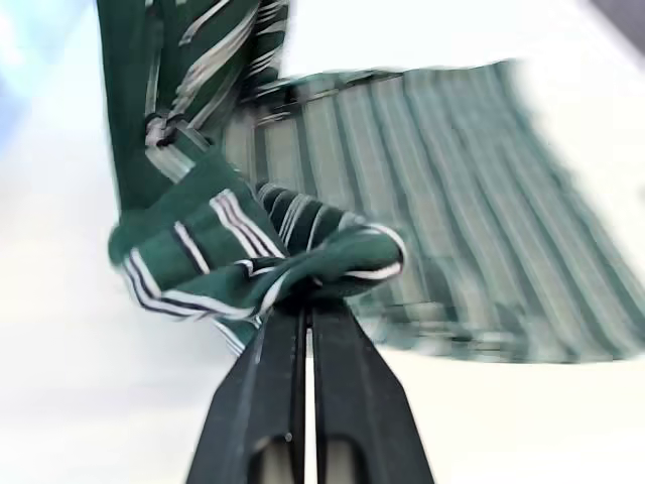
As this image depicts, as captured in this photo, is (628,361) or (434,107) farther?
(434,107)

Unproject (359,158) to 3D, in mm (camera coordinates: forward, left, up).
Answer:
(281, -36, 96)

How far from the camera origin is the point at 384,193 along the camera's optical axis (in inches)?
10.39

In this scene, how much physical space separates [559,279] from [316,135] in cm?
23.4

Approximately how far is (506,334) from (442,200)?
11.5 centimetres

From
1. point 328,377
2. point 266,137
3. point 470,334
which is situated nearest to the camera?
point 328,377

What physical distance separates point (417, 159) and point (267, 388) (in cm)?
27.3

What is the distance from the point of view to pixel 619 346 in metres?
0.213

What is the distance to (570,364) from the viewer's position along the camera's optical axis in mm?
211

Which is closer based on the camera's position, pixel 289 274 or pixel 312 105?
pixel 289 274

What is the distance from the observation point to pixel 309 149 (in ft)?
0.932

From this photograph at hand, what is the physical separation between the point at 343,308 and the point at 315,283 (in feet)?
0.033

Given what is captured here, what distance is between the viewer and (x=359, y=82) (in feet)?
1.053

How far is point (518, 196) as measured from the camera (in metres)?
0.266

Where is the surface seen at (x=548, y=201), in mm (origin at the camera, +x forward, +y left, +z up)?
(265, -198, 53)

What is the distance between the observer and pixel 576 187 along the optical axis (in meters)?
0.282

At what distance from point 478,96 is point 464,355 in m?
0.283

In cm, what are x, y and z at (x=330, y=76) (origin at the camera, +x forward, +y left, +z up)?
(32.2, -1.0, 19.6)

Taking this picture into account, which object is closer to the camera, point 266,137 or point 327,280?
point 327,280

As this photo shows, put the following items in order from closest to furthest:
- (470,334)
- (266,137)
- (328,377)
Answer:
(328,377), (470,334), (266,137)

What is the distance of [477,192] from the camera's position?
265 millimetres

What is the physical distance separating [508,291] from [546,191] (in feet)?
0.399

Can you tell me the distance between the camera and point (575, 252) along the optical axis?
23.7cm
